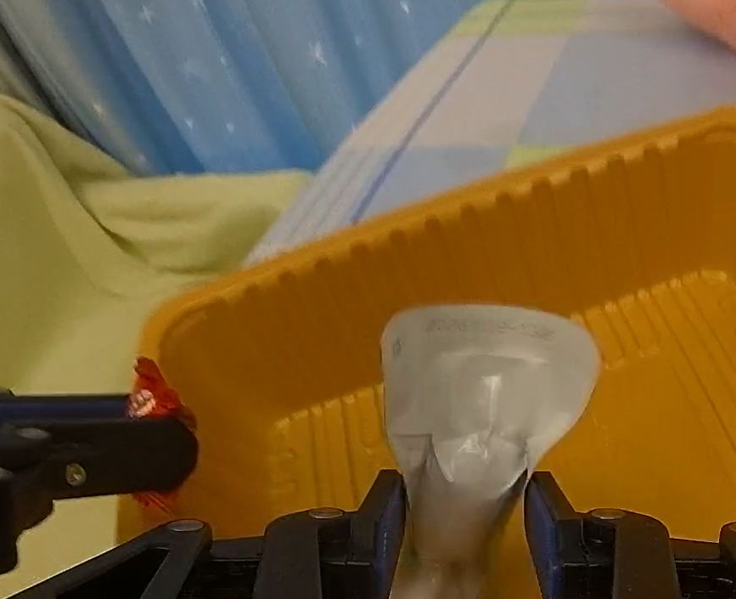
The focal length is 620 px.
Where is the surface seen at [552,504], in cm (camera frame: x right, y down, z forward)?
(3.2, 3.6, 10.5)

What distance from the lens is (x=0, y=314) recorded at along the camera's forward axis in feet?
3.180

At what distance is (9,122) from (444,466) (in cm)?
110.6

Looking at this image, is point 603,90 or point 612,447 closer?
point 612,447

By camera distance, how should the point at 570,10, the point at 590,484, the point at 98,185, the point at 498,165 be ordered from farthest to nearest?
the point at 98,185 → the point at 570,10 → the point at 498,165 → the point at 590,484

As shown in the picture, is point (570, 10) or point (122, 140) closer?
point (570, 10)

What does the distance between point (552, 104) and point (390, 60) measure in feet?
1.347

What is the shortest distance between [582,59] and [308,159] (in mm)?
591

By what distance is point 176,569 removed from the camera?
77 mm

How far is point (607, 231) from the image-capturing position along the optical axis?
241 millimetres

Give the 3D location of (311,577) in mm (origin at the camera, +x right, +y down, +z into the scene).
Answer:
(-8, 35, 75)

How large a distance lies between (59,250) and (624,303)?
103.7 cm

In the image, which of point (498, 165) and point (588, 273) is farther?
point (498, 165)

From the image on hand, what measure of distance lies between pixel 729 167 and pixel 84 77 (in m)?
1.042

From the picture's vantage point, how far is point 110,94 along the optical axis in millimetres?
1007

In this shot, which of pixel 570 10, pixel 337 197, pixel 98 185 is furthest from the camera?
pixel 98 185

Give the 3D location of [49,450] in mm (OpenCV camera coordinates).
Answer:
(-71, 32, 125)

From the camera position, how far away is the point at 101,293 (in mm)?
1081

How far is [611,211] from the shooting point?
9.31 inches

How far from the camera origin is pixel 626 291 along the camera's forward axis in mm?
255

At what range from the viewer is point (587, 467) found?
0.215 m

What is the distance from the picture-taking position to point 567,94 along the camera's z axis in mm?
397

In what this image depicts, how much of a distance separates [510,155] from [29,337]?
95.9 cm
